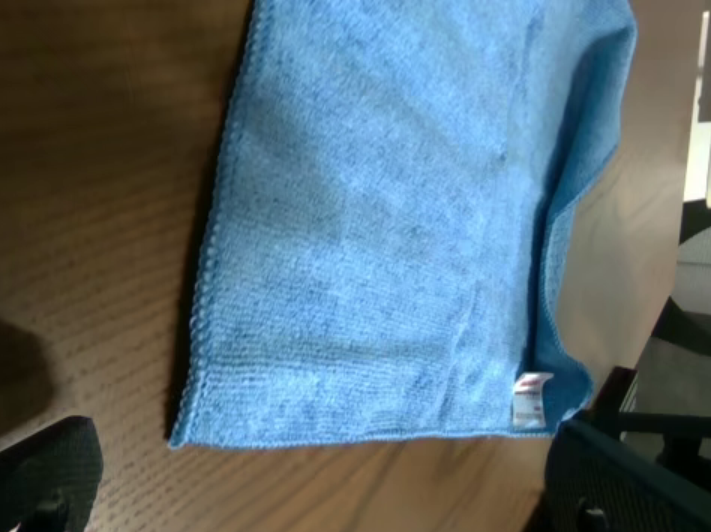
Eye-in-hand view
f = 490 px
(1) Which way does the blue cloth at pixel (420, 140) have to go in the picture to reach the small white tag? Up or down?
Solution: down
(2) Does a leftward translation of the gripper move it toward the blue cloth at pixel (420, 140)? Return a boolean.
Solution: false
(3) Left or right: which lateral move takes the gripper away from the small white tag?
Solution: left
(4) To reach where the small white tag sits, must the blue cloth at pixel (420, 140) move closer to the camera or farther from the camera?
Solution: farther
